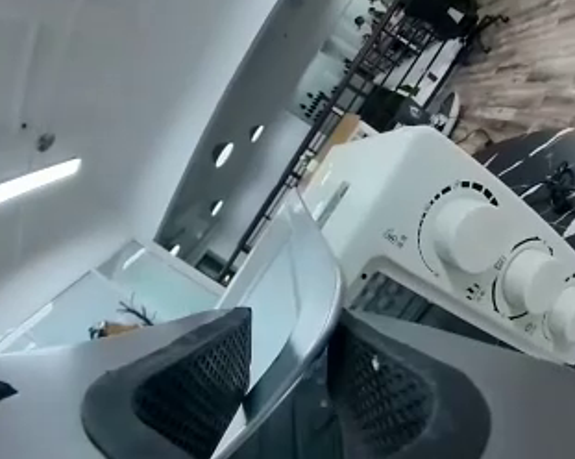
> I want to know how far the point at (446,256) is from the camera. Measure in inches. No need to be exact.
5 in
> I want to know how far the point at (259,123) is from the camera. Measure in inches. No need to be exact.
163 in
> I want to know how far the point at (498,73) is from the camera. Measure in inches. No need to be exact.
64 in
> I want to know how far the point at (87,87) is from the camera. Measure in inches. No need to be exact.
99 in
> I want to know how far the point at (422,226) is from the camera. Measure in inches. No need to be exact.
5 in
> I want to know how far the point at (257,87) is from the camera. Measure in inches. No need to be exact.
154 in
